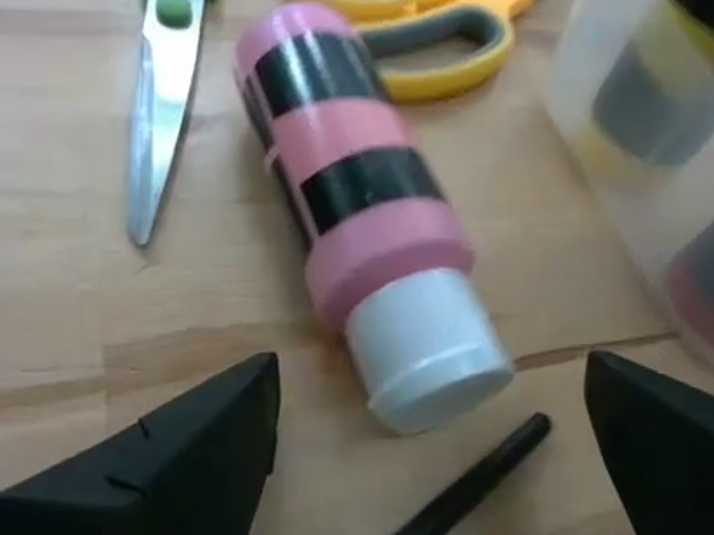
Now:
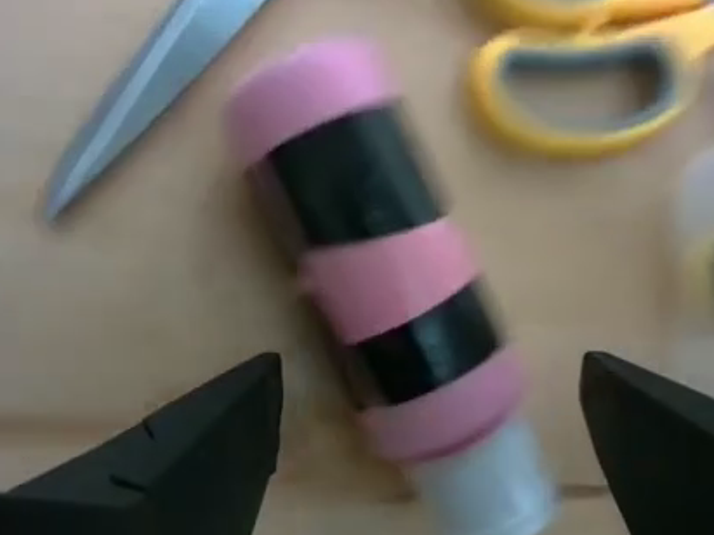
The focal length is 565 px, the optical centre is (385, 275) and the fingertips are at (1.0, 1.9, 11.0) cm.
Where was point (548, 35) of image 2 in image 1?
[384, 20]
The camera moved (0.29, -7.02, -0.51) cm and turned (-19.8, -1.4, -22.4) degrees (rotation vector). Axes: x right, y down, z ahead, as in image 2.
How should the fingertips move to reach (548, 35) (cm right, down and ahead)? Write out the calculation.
Match in image 1: (384, 20)
Lens distortion: small
With the camera's turn undone = (384, 20) rotated by (19.8, 1.4, 22.4) degrees = (567, -238)
Parallax in y = -238 - 35 = -273 px
Pixels from centre = -238 - 275 = -513 px
Depth = (focal length * move down - pixels from centre * move ahead) / parallax = (565 * (-7.02) - (-513) * (-0.51)) / (-273) = (-3966.3 - 261.63) / (-273) = -4227.93 / (-273) = 15.5 cm
Right of the camera = (x - centre x) * depth / focal length = (548 - 385) * 15.5 / 565 = 4.5 cm
Down from the camera = (y - centre y) * depth / focal length = (35 - 275) * 15.5 / 565 = -6.6 cm
From the fingertips = (right, down, depth) - fingertips = (4.5, -6.6, 15.5) - (1.0, 1.9, 11.0) = (3.5, -8.5, 4.5) cm
Between the fingers? no
